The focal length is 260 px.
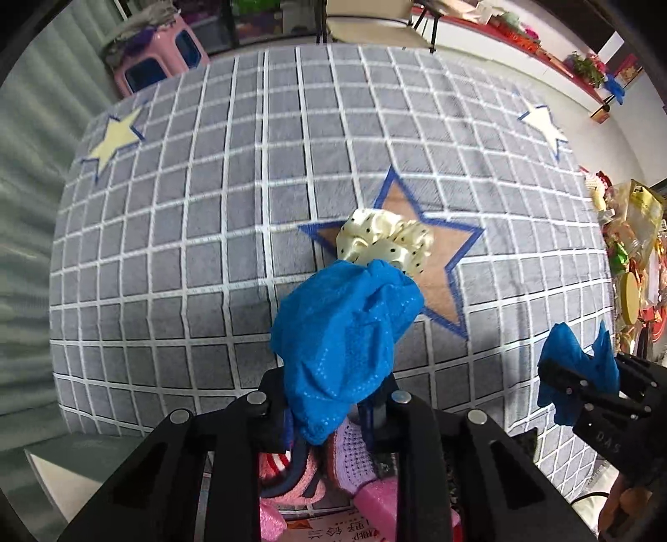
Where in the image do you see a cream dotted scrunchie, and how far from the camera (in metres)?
(387,237), 0.168 metres

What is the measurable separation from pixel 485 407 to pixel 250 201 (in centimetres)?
26.7

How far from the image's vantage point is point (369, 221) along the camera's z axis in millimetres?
166

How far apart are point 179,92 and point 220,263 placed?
24.3 cm

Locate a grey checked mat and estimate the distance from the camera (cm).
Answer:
[208,208], 19.4 cm

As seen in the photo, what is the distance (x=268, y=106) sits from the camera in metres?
0.208

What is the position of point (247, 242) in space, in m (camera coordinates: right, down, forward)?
(-0.062, -0.032, 0.190)

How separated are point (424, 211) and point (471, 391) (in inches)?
6.18

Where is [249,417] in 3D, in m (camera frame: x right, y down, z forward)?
(-0.024, 0.041, 0.067)

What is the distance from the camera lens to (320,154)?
0.664 ft

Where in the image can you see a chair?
(367,21)

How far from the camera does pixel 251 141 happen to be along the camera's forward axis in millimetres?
203

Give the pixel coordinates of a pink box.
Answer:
(375, 496)

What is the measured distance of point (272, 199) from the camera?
7.71 inches

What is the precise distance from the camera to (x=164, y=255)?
18.8cm

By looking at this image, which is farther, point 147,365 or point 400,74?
point 400,74

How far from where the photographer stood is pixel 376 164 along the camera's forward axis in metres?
0.202

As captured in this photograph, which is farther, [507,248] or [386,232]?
[507,248]

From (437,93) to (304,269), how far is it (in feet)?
0.835

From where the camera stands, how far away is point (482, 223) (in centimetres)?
19.6

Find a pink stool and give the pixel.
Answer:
(163, 62)
